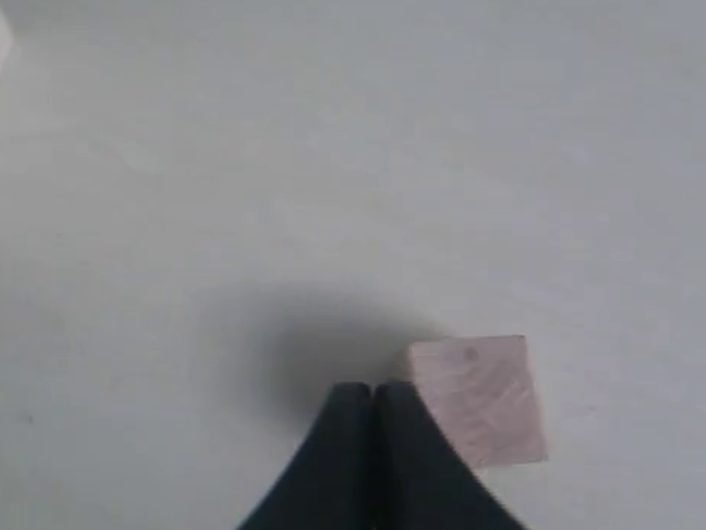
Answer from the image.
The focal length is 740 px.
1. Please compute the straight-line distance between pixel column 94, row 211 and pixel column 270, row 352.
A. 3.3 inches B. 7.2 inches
A
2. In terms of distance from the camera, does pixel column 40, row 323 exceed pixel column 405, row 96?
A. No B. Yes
A
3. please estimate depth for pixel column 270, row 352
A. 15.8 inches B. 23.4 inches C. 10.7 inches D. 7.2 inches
C
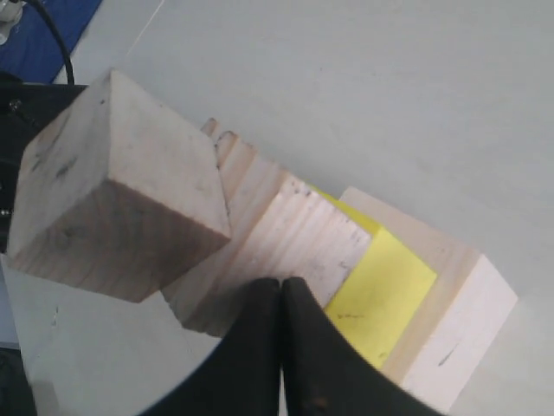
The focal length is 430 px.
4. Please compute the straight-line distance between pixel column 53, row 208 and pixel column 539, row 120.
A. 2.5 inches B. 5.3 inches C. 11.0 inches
C
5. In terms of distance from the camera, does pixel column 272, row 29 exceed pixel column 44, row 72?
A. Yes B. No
B
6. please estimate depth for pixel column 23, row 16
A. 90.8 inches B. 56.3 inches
B
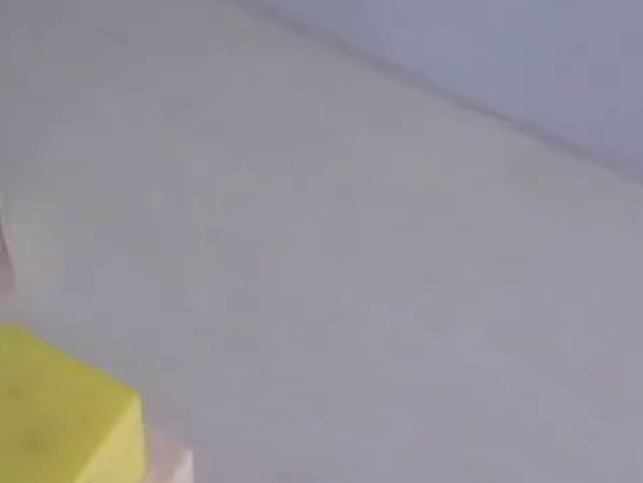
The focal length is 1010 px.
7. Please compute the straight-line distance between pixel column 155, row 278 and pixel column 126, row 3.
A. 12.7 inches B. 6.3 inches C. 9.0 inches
C
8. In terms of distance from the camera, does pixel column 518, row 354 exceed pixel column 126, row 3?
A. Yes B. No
B
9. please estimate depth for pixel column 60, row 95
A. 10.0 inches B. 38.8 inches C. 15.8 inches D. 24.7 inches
D
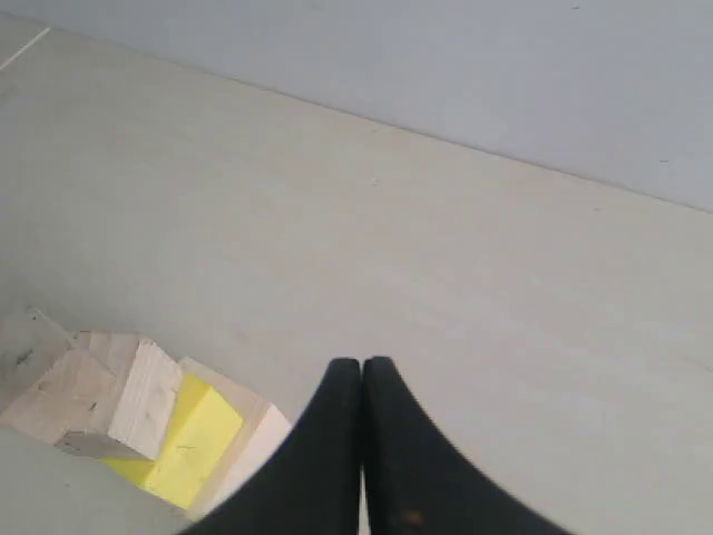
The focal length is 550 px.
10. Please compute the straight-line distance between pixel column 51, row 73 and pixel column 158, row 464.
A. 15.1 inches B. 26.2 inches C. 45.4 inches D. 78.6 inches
B
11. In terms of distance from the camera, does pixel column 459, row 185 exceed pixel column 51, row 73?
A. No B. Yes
A
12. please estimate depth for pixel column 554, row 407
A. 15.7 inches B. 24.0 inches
A
